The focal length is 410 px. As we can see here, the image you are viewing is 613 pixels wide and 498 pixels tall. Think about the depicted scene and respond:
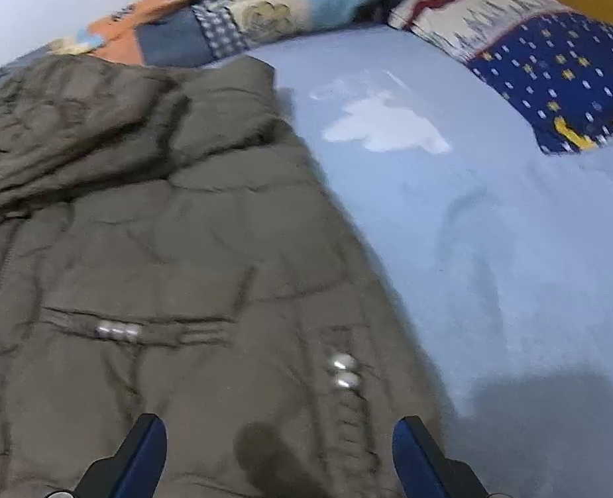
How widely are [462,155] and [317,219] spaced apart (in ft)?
0.628

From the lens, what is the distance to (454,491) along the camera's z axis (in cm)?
7.1

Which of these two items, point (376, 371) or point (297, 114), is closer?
point (376, 371)

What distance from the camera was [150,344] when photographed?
0.662ft

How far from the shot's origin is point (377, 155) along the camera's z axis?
14.13 inches

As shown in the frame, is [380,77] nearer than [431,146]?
No

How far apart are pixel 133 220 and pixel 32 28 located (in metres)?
1.112

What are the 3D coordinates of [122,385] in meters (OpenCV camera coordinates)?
(-0.095, 0.068, 0.186)

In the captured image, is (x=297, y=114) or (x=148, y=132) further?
(x=297, y=114)

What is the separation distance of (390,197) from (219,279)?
156 millimetres

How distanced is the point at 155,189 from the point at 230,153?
69mm

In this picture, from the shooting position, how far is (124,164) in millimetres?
318

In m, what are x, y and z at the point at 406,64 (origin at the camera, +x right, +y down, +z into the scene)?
(0.149, -0.278, 0.551)

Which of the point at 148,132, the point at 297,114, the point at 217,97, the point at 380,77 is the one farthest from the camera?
the point at 380,77

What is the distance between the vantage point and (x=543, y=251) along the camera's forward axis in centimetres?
25.8

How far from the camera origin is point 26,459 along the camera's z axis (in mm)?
154

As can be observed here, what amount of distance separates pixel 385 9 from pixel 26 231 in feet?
2.495

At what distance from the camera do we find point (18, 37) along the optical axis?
876 mm

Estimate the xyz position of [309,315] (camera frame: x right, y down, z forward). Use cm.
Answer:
(0.1, 3.2, 19.5)

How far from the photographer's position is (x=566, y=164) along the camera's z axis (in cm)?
34.1

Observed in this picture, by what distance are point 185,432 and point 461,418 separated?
5.29 inches

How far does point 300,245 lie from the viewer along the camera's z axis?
0.757 feet

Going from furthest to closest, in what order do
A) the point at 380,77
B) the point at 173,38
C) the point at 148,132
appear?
the point at 173,38 → the point at 380,77 → the point at 148,132
